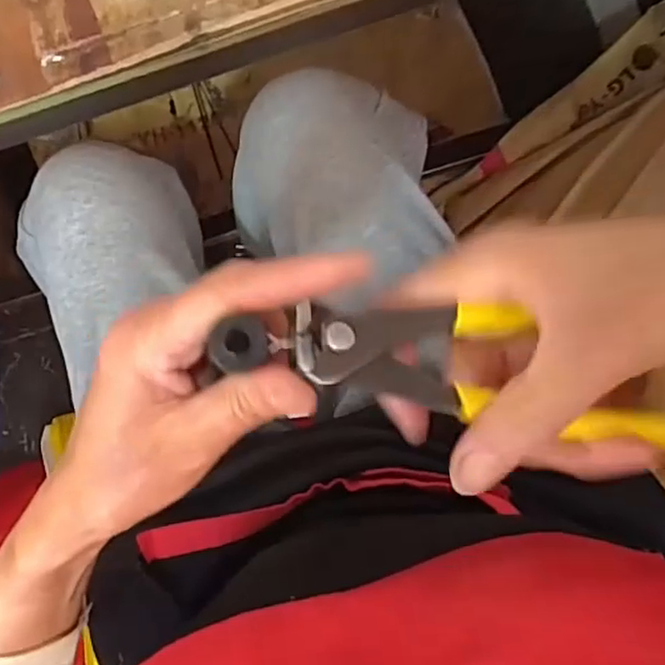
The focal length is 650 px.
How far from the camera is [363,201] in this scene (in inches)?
18.27

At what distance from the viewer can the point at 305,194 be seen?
460 millimetres

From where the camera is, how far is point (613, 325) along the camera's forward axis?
0.711 feet

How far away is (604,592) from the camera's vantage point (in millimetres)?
260

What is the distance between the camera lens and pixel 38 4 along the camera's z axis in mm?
380

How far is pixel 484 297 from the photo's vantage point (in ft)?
0.766

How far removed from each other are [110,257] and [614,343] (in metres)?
0.324

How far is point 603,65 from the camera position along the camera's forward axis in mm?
910

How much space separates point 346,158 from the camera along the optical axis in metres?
0.453

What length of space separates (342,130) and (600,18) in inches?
33.14

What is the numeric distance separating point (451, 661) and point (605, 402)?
0.700m

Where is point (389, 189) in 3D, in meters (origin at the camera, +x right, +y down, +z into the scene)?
(0.035, -0.101, 0.471)

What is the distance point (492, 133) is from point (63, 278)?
79.4 cm

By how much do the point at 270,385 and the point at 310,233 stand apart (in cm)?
27.3

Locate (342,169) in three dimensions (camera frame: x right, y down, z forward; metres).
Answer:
(0.002, -0.111, 0.453)

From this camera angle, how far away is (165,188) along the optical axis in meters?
0.476

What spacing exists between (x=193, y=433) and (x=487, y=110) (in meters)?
1.015

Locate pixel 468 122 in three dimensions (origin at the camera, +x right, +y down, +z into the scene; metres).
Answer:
(0.206, -0.339, 1.105)
